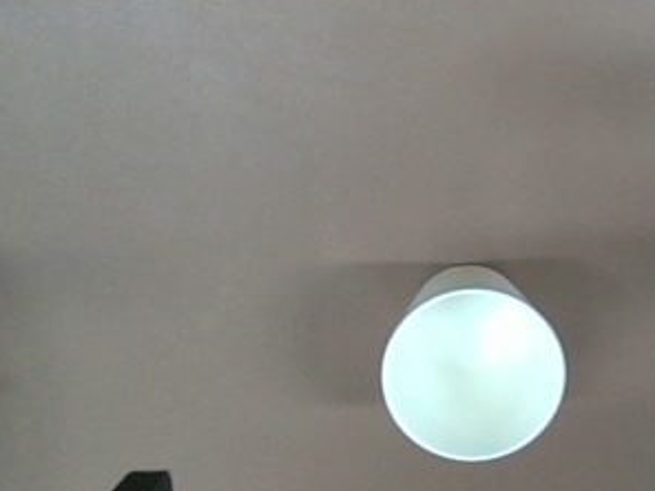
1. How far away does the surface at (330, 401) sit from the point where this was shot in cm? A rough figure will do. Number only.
46
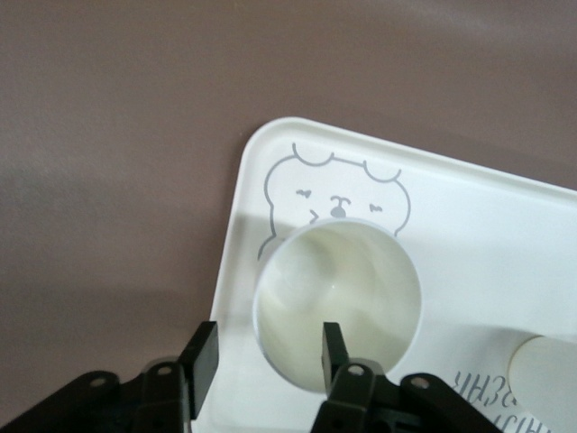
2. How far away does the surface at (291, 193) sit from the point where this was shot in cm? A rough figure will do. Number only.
22
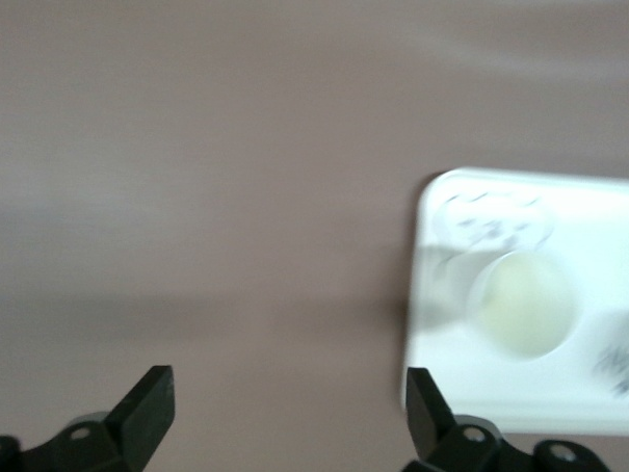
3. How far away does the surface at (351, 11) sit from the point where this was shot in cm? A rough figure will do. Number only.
33
